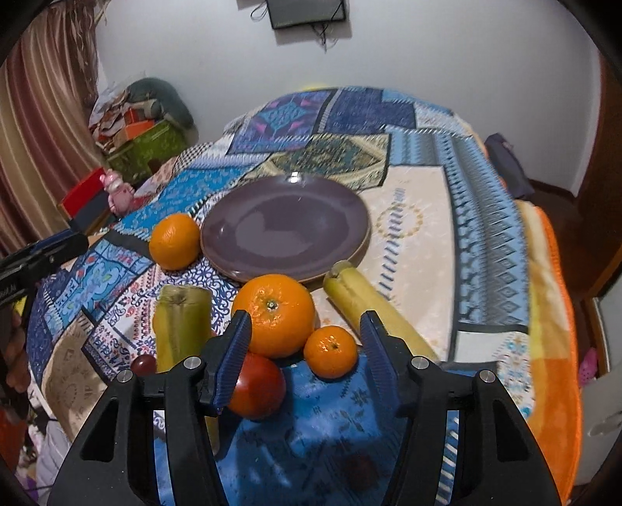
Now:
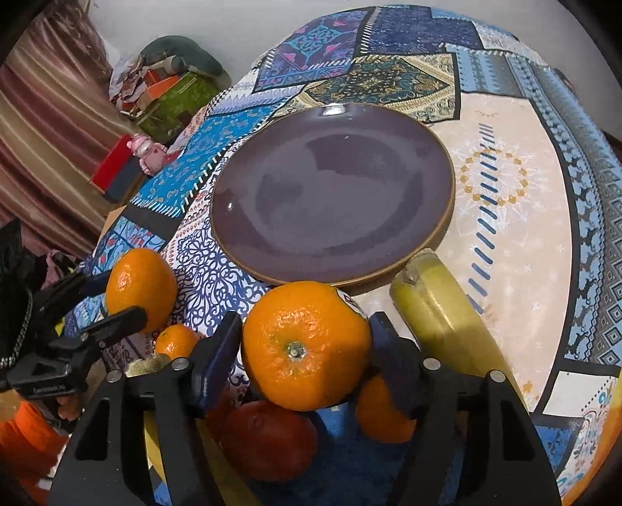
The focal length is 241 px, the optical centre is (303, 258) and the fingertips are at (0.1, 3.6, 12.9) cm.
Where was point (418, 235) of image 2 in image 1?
[342, 255]
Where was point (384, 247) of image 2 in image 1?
[318, 263]
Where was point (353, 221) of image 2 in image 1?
[300, 250]
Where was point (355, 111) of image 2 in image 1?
[307, 181]
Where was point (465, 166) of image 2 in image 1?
[380, 217]
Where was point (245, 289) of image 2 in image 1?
[226, 292]
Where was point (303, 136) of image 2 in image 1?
[269, 195]
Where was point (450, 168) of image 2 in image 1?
[368, 217]
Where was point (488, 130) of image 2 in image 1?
[401, 192]
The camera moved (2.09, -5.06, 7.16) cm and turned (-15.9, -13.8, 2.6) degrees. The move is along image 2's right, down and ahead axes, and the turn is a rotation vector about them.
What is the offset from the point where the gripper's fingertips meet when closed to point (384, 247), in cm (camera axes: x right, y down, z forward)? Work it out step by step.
Match in image 1: (318, 263)
Lens distortion: small
Without the rotation = (318, 263) rotated by (15.9, 13.8, -2.6) degrees = (379, 191)
Disparity in y = 191 - 247 = -56 px
Pixels from centre = 191 - 258 = -67 px
Depth = (focal length × move down - pixels from centre × move ahead) / disparity = (241 × (-5.06) - (-67) × 7.16) / (-56) = (-1219.46 - (-479.72)) / (-56) = -739.74 / (-56) = 13.2 cm
Right of the camera ≈ 4.6 cm
Down from the camera ≈ -0.6 cm
Offset = (right, down, depth) - fingertips = (4.6, -0.6, 13.2) - (0.1, 3.6, 12.9) = (4.5, -4.2, 0.3) cm
Between the fingers? no
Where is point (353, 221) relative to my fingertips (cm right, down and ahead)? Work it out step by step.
Match in image 1: (300, 250)
Lens distortion: small
Without the rotation = (300, 250) rotated by (15.9, 13.8, -2.6) degrees = (359, 178)
Disparity in y = 178 - 221 = -43 px
Pixels from centre = 178 - 258 = -80 px
Depth = (focal length × move down - pixels from centre × move ahead) / disparity = (241 × (-5.06) - (-80) × 7.16) / (-43) = (-1219.46 - (-572.8)) / (-43) = -646.66 / (-43) = 15.0 cm
Right of the camera = (x - centre x) × depth / focal length = (353 - 303) × 15.0 / 241 = 3.1 cm
Down from the camera = (y - centre y) × depth / focal length = (221 - 258) × 15.0 / 241 = -2.3 cm
Offset = (right, down, depth) - fingertips = (3.1, -2.3, 15.0) - (0.1, 3.6, 12.9) = (3.0, -5.9, 2.1) cm
Between the fingers? no
